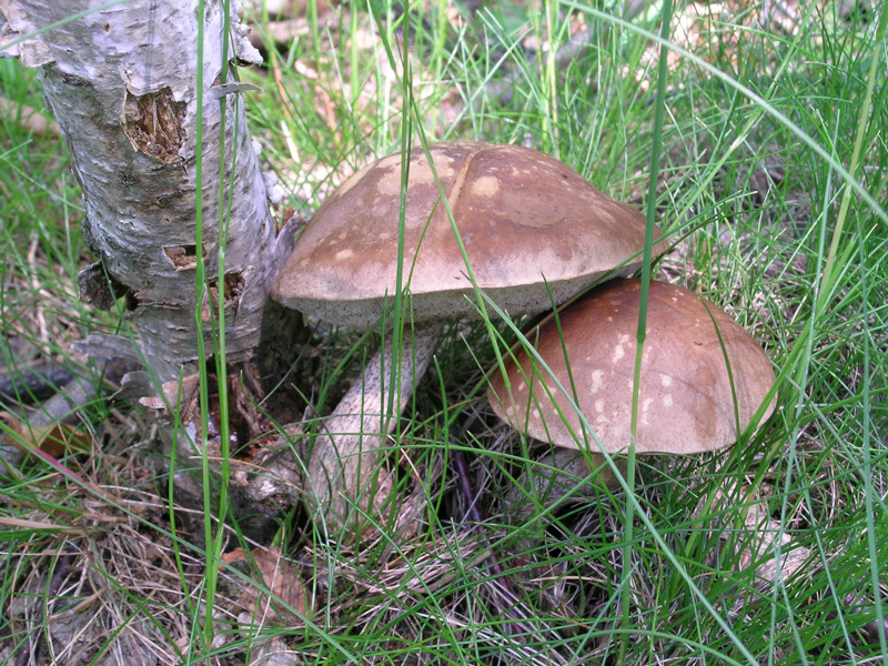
For this image, determine the depth of the large brown mushroom at (502, 255). Give it in cm. Number only.
Answer: 23.2
1.1 cm wide hole, the brown dried leaf at (273, 583) pass or not
Answer: no
Let me know the depth of the brown dried leaf at (273, 583). Give it in cm. Number only.
Answer: 27.5
